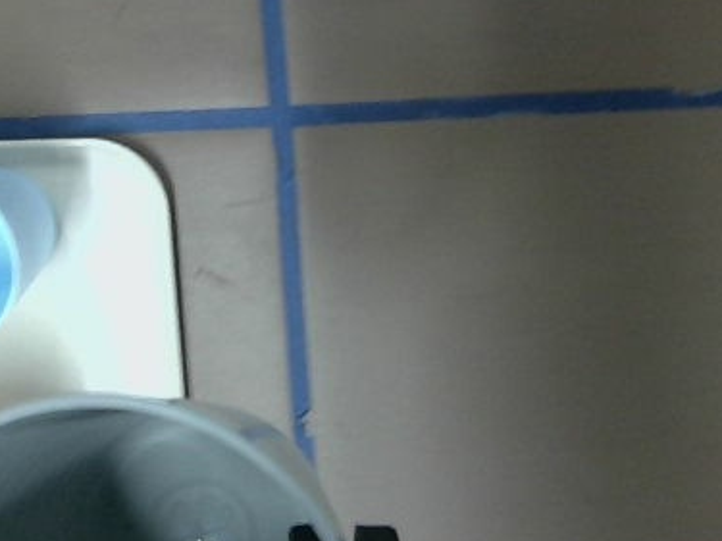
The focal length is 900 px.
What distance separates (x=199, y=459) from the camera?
215 mm

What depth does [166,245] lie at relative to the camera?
0.42 metres

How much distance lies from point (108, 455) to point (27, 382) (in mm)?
260

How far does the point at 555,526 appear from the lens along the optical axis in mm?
468

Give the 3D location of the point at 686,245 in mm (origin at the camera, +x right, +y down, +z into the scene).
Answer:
(150, -12, 431)

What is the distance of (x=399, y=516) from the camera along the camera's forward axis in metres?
0.47

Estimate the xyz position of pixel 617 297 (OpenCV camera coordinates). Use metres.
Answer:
(0.120, 0.013, 0.437)

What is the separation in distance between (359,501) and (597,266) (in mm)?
167

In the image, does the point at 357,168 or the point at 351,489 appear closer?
the point at 357,168

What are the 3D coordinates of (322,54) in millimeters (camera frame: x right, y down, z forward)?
(-18, -98, 408)

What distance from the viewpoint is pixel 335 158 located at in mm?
420

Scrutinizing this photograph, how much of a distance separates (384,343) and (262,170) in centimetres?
10.3

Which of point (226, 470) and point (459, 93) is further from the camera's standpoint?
point (459, 93)

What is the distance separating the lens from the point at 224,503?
21.7cm

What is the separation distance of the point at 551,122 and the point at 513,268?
0.07 metres

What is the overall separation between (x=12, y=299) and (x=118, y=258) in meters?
0.09

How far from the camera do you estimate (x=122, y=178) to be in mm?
417

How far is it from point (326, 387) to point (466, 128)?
0.471 feet

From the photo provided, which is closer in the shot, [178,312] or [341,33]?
[341,33]

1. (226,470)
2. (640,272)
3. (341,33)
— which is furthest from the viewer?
(640,272)

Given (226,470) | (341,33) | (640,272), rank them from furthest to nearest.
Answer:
(640,272) > (341,33) > (226,470)

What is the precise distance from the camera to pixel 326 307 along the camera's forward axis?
439 millimetres

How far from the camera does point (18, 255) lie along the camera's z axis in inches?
13.55
